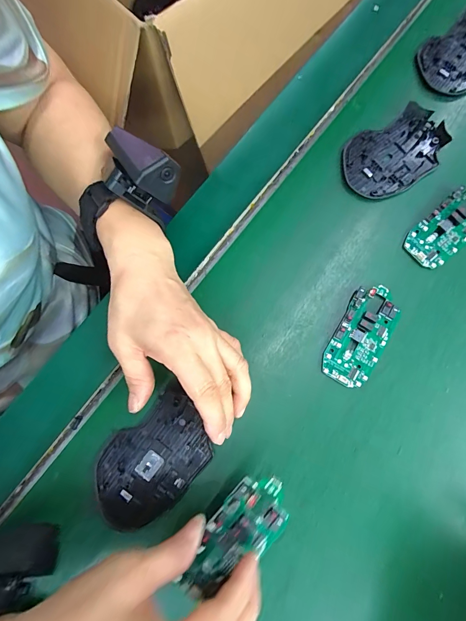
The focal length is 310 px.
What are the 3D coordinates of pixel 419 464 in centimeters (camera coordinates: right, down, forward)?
(16.2, 13.4, 25.5)

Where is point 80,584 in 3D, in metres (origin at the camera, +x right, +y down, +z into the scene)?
(-0.085, 0.154, 0.169)

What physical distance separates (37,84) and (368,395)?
359 millimetres

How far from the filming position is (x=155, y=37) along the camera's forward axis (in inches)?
10.67

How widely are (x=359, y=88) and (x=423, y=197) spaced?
144 millimetres

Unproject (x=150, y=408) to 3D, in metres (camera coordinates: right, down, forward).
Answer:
(-0.071, 0.086, 0.266)

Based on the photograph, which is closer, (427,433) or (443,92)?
(427,433)

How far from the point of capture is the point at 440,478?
252 millimetres

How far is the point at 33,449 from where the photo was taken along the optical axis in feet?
0.88

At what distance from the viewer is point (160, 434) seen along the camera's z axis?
0.858 ft

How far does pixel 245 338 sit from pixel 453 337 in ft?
0.64

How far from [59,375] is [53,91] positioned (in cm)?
23.8

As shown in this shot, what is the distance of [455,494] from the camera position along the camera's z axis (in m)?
0.25

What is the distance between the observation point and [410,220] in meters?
0.30

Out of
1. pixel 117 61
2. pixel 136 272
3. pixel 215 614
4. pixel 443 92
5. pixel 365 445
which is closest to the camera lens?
pixel 215 614

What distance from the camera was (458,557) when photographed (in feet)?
0.78

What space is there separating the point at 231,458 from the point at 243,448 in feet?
0.04

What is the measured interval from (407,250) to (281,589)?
321 mm

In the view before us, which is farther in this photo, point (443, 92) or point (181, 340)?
point (443, 92)

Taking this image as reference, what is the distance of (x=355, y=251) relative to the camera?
11.69 inches

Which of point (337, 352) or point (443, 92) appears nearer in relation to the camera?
point (337, 352)

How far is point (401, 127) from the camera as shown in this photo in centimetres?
32.0

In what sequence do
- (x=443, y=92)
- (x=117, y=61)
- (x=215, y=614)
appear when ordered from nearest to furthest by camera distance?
(x=215, y=614)
(x=117, y=61)
(x=443, y=92)
